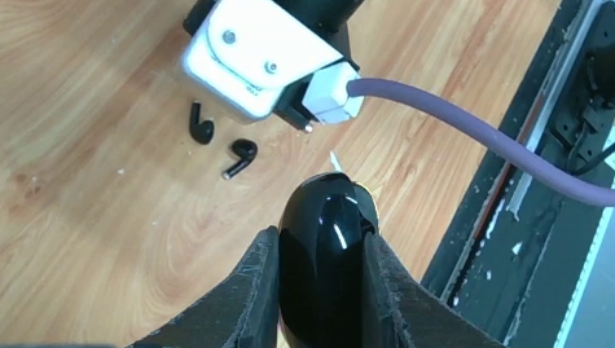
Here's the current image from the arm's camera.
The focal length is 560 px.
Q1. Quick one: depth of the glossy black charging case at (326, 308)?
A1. Approximately 0.14 m.

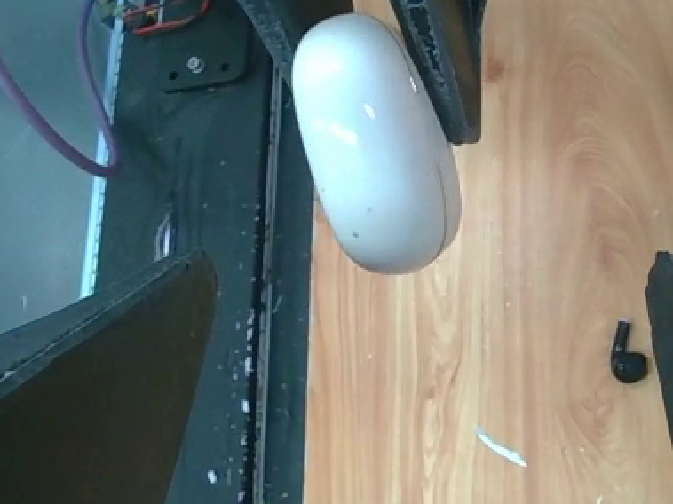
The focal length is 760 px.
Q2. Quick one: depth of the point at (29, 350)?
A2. Approximately 0.10 m.

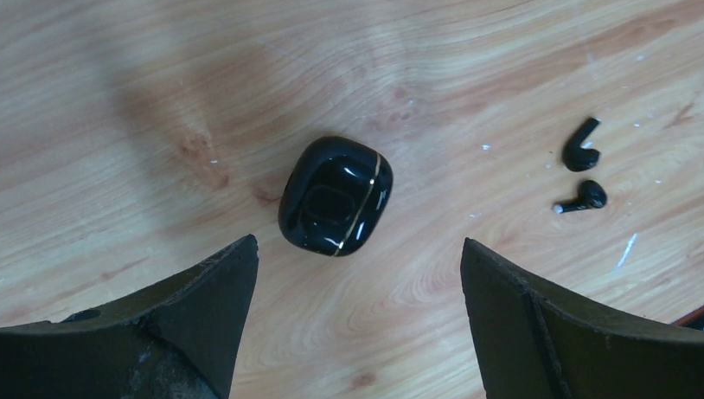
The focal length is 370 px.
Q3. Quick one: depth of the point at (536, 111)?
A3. Approximately 0.20 m.

